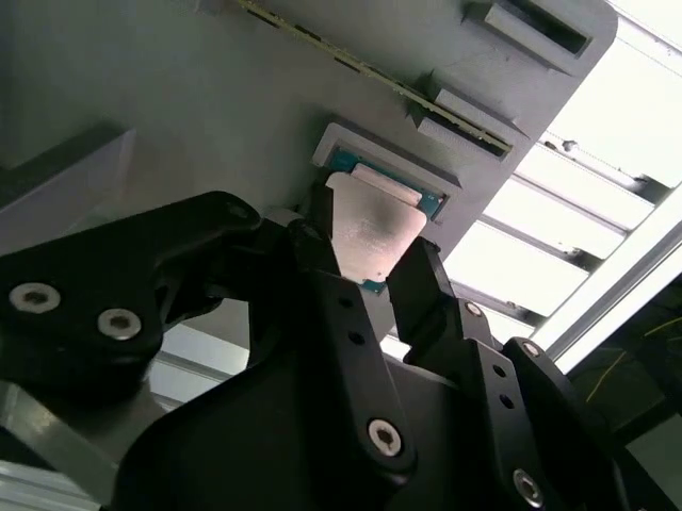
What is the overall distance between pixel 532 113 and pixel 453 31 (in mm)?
42

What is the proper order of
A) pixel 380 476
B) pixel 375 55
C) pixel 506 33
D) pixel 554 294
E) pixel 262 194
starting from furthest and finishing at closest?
pixel 554 294
pixel 262 194
pixel 375 55
pixel 506 33
pixel 380 476

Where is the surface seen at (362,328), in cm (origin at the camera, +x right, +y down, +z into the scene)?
(0.5, 1.5, 8.3)

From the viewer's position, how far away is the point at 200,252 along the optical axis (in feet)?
0.310

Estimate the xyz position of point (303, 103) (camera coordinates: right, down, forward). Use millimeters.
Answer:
(-14, -56, 158)

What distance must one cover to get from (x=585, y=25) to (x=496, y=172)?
0.194ft

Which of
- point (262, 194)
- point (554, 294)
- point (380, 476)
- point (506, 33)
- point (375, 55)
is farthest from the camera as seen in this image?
point (554, 294)

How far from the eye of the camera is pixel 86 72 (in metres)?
0.156

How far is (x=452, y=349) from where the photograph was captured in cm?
10.7

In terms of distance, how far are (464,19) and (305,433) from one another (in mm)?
139

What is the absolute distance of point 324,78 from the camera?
15.3 cm

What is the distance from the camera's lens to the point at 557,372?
107 mm

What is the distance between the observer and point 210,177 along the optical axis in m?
0.176

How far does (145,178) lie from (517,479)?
6.72 inches

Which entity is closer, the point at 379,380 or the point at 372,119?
the point at 379,380

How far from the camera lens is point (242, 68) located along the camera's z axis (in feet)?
0.502

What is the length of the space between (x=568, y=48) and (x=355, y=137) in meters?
0.072

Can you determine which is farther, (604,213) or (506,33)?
(604,213)

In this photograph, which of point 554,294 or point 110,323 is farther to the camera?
point 554,294

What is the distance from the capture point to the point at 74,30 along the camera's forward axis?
0.488 ft

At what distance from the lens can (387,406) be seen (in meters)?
0.068

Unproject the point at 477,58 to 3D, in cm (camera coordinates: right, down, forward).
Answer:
(4.9, -6.9, 14.7)
